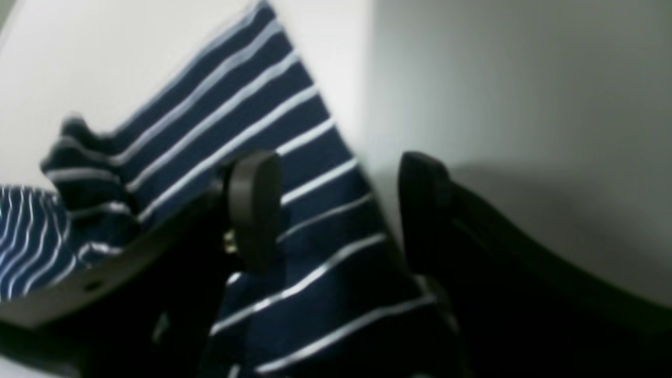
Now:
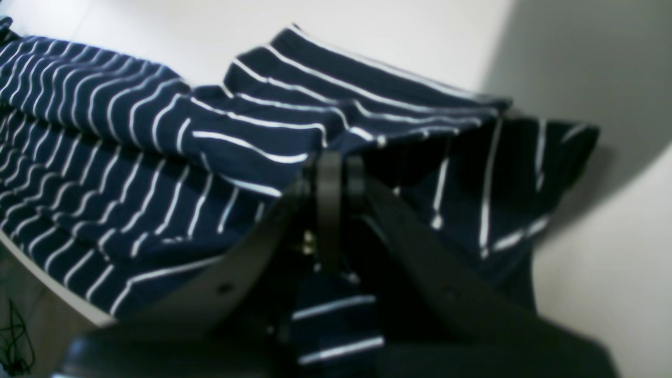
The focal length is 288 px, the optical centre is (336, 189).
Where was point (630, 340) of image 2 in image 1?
out of view
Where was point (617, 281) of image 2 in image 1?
out of view
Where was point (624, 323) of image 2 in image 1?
out of view
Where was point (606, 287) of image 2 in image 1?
out of view
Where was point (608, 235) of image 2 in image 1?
out of view
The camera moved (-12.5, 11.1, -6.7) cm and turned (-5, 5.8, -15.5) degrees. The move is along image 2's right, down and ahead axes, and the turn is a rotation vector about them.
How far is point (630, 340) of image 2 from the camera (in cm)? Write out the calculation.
In image 1: out of view, so can't triangulate
Depth ≈ 16.5 cm
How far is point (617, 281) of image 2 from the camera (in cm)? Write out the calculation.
In image 1: out of view, so can't triangulate
Depth ≈ 17.2 cm
